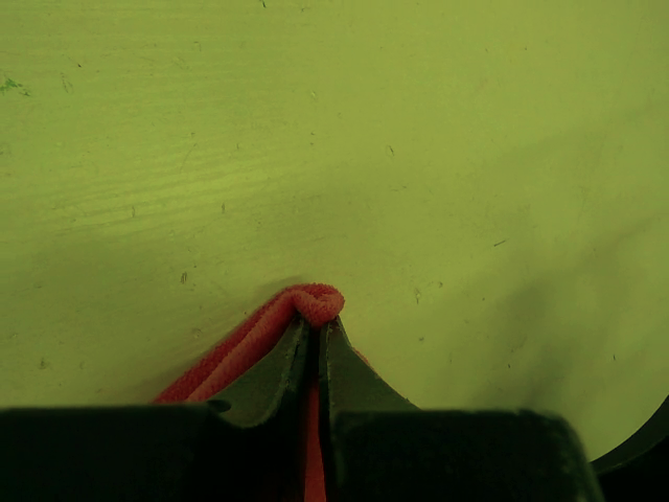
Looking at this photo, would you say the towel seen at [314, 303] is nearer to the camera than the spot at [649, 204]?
yes
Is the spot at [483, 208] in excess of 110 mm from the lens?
yes
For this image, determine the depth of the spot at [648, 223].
306 mm
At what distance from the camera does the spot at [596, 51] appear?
271 mm
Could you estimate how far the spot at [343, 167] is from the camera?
166 mm
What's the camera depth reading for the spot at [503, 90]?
220 mm
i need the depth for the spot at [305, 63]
158 mm
